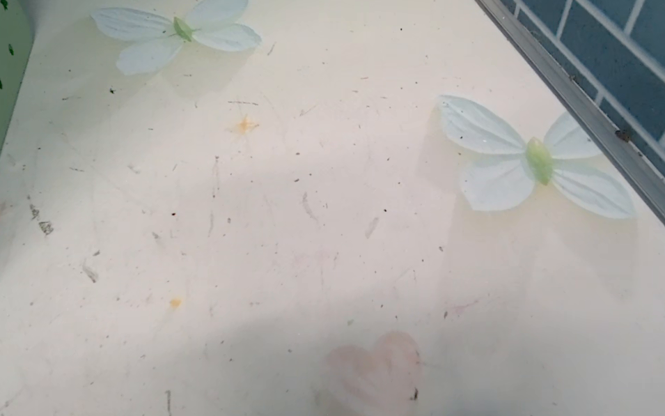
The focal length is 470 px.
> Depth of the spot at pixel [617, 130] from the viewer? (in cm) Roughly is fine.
27 cm
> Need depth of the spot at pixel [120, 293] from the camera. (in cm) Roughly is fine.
21 cm
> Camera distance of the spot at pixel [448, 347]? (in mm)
190 mm
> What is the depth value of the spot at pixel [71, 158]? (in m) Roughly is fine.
0.26 m
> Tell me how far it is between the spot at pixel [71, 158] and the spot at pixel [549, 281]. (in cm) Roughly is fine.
25 cm
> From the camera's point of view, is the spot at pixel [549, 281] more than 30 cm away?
No
